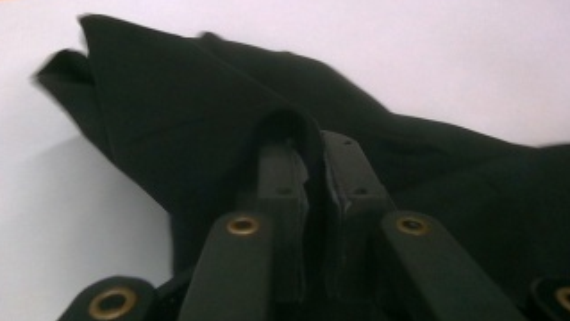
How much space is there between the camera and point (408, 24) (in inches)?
11.93

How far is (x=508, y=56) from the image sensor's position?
314 mm

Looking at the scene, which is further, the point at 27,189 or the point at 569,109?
the point at 569,109

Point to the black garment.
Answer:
(184, 106)

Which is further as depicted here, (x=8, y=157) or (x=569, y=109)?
(x=569, y=109)

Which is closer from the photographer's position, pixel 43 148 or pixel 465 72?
pixel 43 148

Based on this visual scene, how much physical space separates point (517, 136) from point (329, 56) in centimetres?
13.6

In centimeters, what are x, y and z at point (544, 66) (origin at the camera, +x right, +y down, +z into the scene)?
(21.0, -7.7, 31.9)

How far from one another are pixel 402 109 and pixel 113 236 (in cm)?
18.3

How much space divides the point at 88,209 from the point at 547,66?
351 millimetres

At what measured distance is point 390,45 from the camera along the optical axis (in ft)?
0.93

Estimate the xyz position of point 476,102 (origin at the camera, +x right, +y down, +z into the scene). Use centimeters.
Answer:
(13.2, -4.1, 27.2)

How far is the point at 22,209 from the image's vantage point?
0.526 feet

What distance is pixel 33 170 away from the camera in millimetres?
170

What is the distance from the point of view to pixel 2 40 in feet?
0.66

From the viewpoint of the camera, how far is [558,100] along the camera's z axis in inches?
11.75

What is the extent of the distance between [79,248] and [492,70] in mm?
299

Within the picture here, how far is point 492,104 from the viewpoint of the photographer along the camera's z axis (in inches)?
10.86
